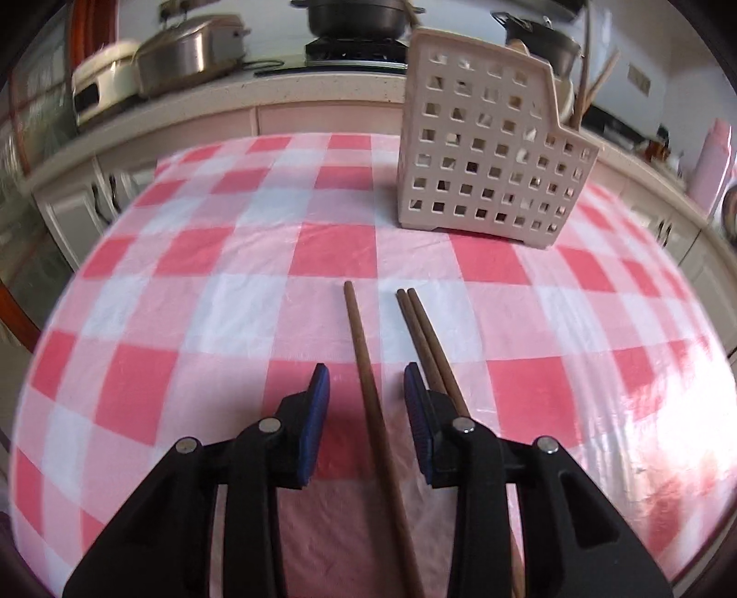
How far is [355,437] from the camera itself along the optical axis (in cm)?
11.5

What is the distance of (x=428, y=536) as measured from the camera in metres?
0.087

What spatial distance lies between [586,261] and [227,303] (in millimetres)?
304

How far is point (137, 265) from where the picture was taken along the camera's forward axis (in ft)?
0.577

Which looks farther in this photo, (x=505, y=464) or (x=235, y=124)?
(x=235, y=124)

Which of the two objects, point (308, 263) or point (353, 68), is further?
point (353, 68)

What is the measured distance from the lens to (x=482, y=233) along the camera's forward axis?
0.217m

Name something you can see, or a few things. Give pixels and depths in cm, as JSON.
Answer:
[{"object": "checked tablecloth", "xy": [184, 299], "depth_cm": 15.8}, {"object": "single brown chopstick", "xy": [368, 391], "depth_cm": 13.0}]

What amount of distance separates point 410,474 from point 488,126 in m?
0.197

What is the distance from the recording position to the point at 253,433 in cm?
7.4

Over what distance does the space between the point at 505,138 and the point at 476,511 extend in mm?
193

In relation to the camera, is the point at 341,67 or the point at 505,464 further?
the point at 341,67

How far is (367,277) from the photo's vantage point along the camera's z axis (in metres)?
0.177

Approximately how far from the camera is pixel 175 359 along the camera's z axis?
0.131 m

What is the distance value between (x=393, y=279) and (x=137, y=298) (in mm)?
183

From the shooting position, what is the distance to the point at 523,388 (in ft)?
0.434

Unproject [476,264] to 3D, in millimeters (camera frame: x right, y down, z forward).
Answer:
(78, -28, 192)

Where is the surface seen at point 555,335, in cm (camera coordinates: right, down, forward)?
(12.3, 2.1, 15.5)
